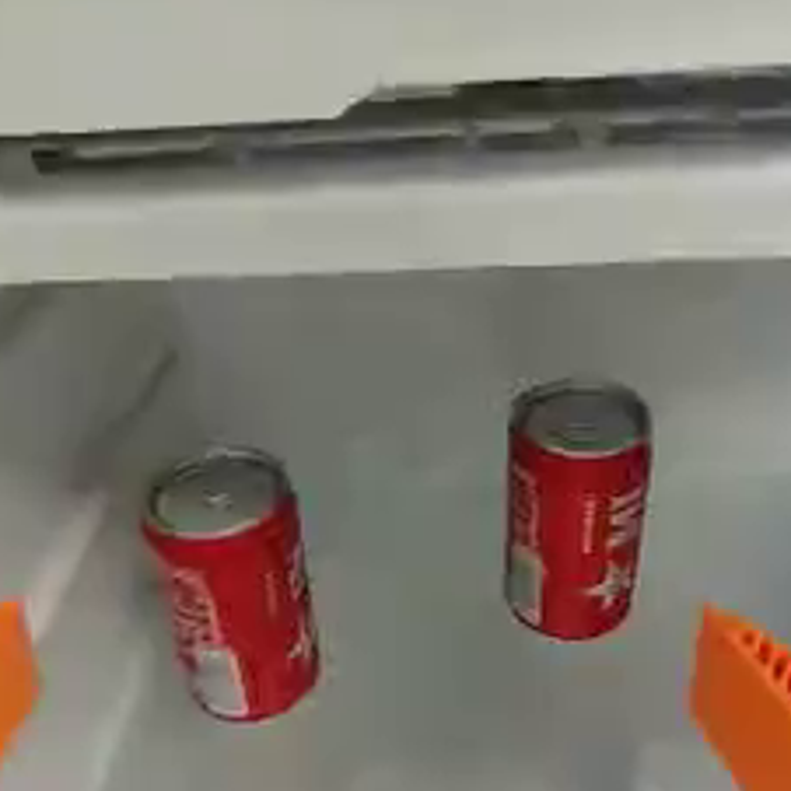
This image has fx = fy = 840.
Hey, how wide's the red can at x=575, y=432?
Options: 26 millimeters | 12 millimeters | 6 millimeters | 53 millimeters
53 millimeters
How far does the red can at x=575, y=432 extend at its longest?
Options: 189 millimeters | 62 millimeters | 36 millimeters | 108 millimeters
108 millimeters
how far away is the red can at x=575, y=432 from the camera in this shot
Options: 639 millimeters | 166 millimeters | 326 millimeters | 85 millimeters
326 millimeters
